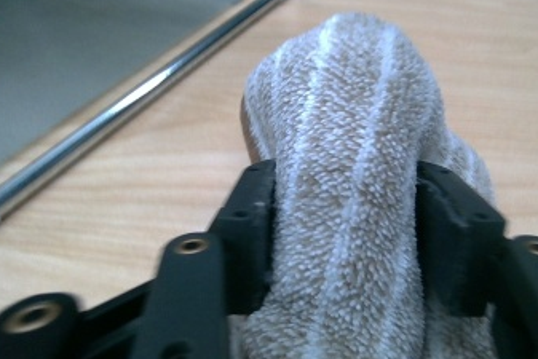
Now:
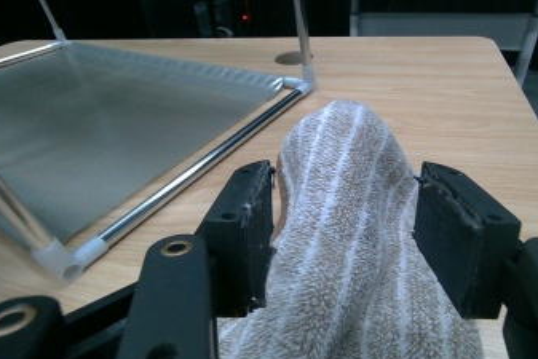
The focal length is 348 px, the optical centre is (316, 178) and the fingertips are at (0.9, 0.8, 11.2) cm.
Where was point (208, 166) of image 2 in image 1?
[146, 99]
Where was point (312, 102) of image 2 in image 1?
[293, 12]
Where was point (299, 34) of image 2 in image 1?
out of view
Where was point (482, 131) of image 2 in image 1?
[520, 59]
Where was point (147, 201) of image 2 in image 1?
[55, 152]
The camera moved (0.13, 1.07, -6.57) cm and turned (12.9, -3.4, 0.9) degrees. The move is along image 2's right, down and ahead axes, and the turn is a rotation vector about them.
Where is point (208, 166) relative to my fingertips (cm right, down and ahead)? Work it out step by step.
Same point in image 1: (146, 99)
Lens distortion: small
With the camera's turn undone = (146, 99) rotated by (-12.9, 3.4, -0.9) degrees = (174, 182)
Parallax in x = 174 - 208 = -34 px
Pixels from centre = 174 - 316 = -142 px
Depth = (focal length * move right - pixels from centre * move ahead) / parallax = (348 * 0.13 - (-142) * (-6.57)) / (-34) = (45.24 - 932.94) / (-34) = -887.7 / (-34) = 26.1 cm
Right of the camera = (x - centre x) * depth / focal length = (208 - 316) * 26.1 / 348 = -8.1 cm
Down from the camera = (y - centre y) * depth / focal length = (166 - 178) * 26.1 / 348 = -0.9 cm
From the fingertips = (right, down, depth) - fingertips = (-8.1, -0.9, 26.1) - (0.9, 0.8, 11.2) = (-9.0, -1.7, 14.9) cm
Between the fingers? no
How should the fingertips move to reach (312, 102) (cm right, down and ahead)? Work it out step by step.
Same point in image 1: (293, 12)
Lens distortion: small
With the camera's turn undone = (293, 12) rotated by (-12.9, 3.4, -0.9) degrees = (313, 101)
Parallax in x = 313 - 312 = 1 px, too small to triangulate
Depth ~ 33.8 cm
Right of the camera = (x - centre x) * depth / focal length = (312 - 316) * 33.8 / 348 = -0.4 cm
Down from the camera = (y - centre y) * depth / focal length = (102 - 178) * 33.8 / 348 = -7.4 cm
From the fingertips = (right, down, depth) - fingertips = (-0.4, -7.4, 33.8) - (0.9, 0.8, 11.2) = (-1.3, -8.2, 22.6) cm
Between the fingers? no
